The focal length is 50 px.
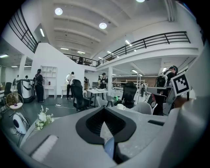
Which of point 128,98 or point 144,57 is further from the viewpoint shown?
point 144,57

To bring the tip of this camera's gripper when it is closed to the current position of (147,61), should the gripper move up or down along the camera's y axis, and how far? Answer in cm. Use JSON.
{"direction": "up", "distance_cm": 139.7}

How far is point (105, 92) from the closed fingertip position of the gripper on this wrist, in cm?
180.4

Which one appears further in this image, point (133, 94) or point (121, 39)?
point (121, 39)

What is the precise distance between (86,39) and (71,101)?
634.5cm

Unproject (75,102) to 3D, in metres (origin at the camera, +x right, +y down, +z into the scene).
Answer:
(-0.793, 0.569, 1.217)

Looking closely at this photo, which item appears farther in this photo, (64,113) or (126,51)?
(126,51)

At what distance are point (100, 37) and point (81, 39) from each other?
2274 mm

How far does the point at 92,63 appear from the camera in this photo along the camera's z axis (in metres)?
5.494

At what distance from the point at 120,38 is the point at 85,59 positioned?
3944 millimetres

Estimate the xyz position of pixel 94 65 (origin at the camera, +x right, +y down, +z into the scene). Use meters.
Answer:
(-1.070, -2.051, 5.828)

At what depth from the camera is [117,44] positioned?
4.688 meters

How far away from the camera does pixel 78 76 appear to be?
130.31 inches

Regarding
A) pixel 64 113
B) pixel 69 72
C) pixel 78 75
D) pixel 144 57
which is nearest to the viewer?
pixel 64 113

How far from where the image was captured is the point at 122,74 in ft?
20.675

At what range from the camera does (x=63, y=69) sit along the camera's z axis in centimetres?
260.8

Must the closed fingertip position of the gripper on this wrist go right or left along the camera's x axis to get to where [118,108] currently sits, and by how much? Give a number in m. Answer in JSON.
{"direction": "right", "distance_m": 0.187}

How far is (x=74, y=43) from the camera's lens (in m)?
4.645

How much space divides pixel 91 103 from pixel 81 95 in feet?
1.645

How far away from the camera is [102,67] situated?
4589mm

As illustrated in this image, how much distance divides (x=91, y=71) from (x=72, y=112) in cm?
539.7

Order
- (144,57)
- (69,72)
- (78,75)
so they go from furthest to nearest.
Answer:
(78,75)
(69,72)
(144,57)

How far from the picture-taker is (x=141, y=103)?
72.0 cm

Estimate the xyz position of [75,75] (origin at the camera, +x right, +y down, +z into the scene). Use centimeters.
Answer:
(-192.9, -50.4, 316.6)

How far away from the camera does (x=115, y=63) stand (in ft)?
11.000

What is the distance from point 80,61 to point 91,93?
4378 mm

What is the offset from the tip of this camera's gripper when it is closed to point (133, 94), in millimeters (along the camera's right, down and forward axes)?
(918, 316, 1284)
